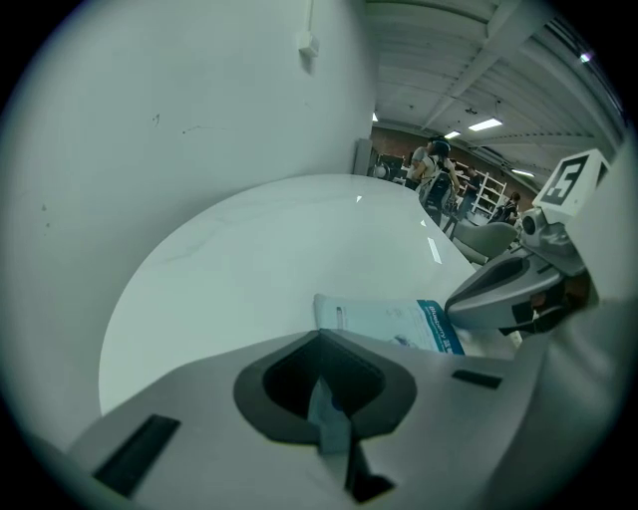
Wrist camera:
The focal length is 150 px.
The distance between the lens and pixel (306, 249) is 20.3 centimetres.
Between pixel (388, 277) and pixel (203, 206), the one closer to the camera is pixel (388, 277).
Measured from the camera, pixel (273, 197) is 36.0 centimetres away.
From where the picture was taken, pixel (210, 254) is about 17.6 centimetres away.
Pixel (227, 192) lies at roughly 35.8 centimetres from the camera.
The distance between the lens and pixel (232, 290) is 13.9 centimetres.
